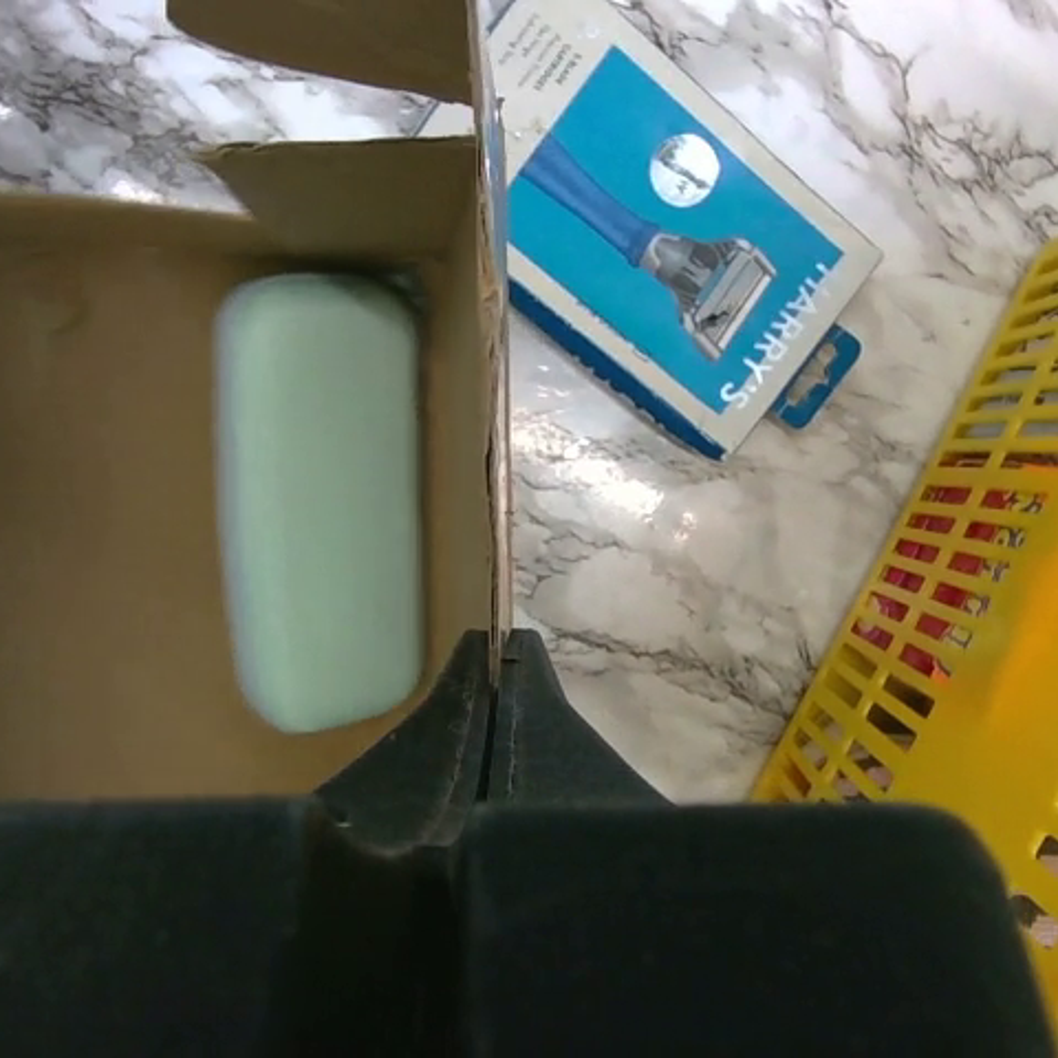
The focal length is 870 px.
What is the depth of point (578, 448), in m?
0.408
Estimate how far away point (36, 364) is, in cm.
32.7
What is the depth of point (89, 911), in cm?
3.9
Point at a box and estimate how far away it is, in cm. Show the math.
Position in the image: (673, 254)
Edge pixels: (536, 322), (725, 110)
Size in pixels = sqrt((725 - 536)**2 + (322 - 110)**2) = 284 px
True size ~ 11.9 cm
Distance = focal length * true size / size in pixels = 870 * 11.9 / 284 = 36.5 cm
